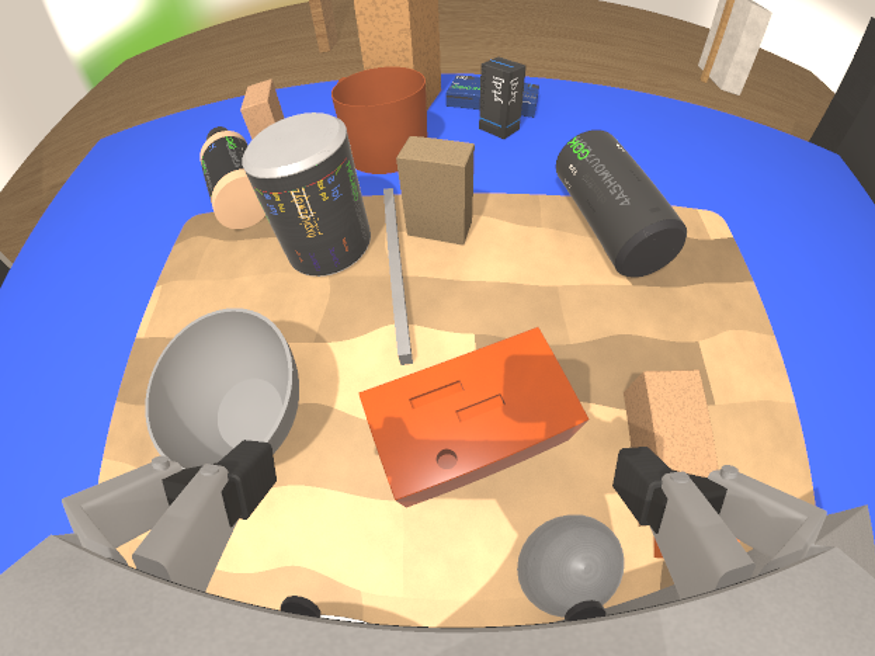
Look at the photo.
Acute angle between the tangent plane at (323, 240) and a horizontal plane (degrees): 90 degrees
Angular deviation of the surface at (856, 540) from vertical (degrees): 90 degrees
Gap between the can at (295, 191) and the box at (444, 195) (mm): 30 mm
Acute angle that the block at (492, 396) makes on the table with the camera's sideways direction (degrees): 21 degrees
